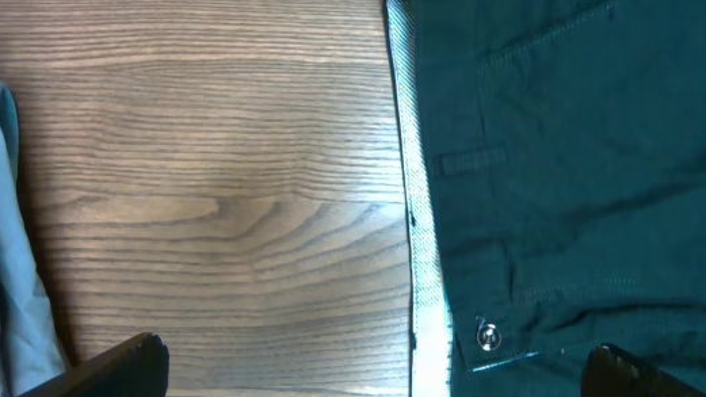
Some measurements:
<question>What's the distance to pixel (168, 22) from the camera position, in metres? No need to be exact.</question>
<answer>That's 0.29 m.</answer>
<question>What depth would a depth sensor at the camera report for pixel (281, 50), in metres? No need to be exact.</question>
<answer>I'd say 0.29 m.</answer>
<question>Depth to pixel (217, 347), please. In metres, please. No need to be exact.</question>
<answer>Looks like 0.29 m.</answer>
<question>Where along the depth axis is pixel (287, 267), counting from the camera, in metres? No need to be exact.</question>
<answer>Somewhere near 0.29 m.</answer>
